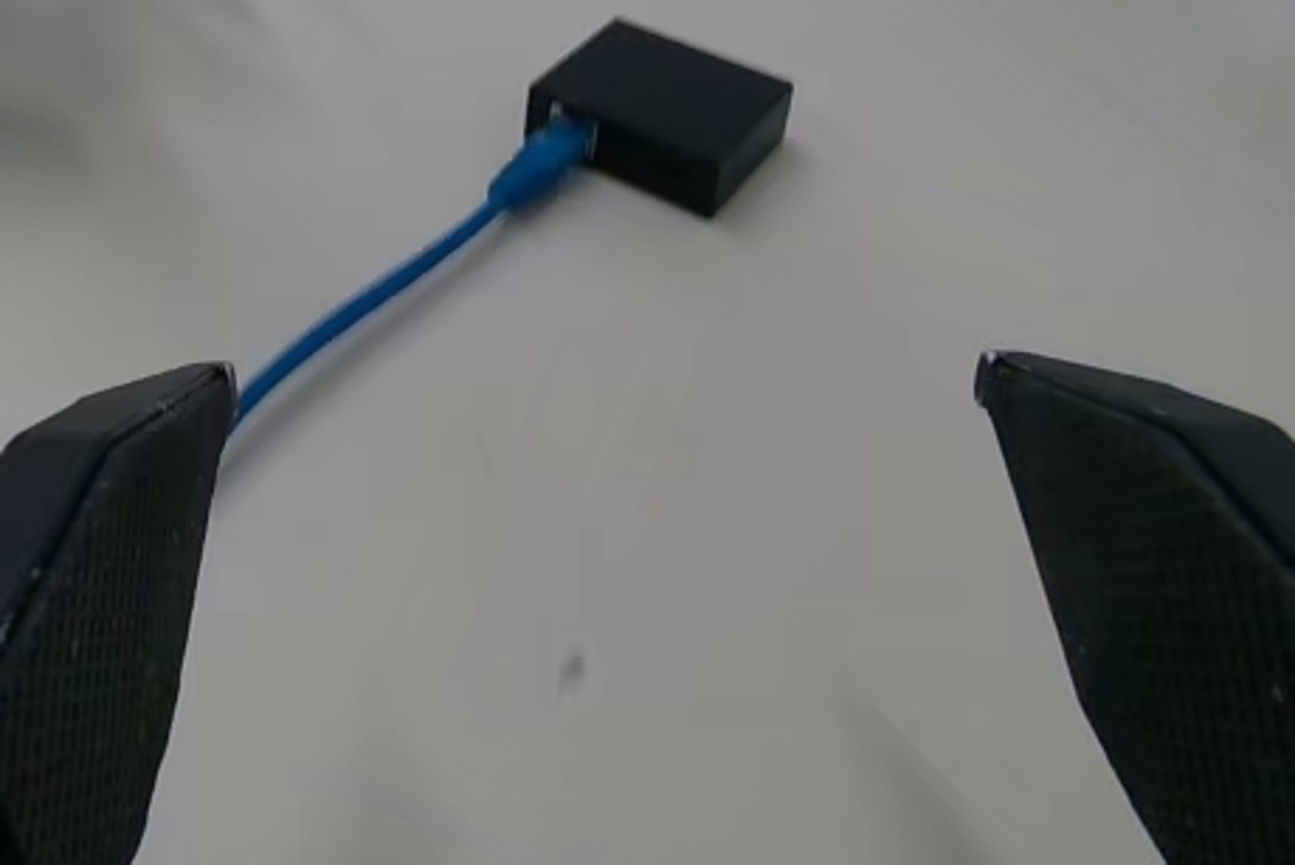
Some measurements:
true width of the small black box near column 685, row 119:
5.8cm
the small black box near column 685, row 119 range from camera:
27.1cm
